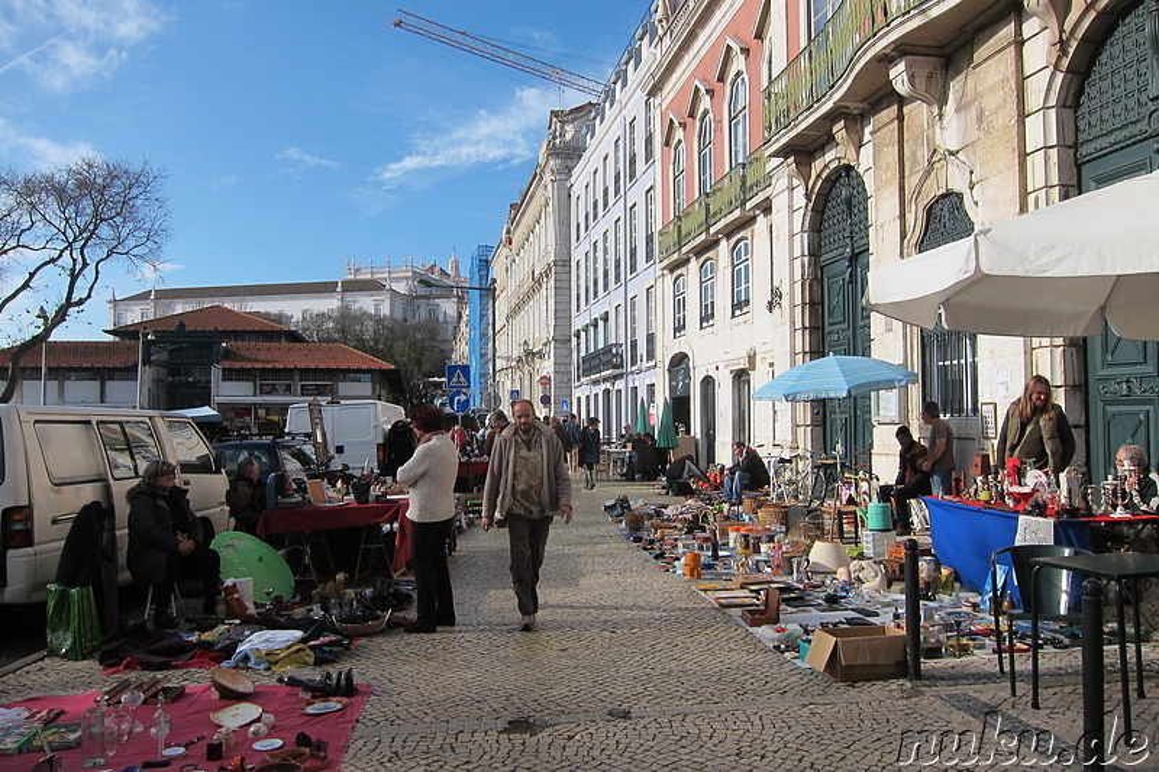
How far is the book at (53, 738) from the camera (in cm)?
470.7
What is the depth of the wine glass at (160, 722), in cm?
455.5
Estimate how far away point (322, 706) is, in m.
5.227
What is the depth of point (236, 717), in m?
5.059
